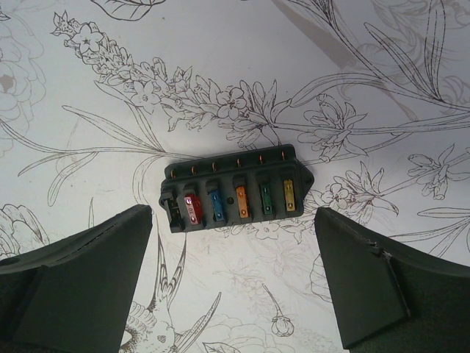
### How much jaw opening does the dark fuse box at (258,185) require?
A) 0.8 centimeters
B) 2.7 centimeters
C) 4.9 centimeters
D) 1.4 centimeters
C) 4.9 centimeters

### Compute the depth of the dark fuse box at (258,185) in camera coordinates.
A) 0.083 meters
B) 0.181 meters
B) 0.181 meters

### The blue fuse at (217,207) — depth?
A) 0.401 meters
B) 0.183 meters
B) 0.183 meters

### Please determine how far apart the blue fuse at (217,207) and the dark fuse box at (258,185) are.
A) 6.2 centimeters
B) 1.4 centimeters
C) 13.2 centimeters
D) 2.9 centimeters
D) 2.9 centimeters

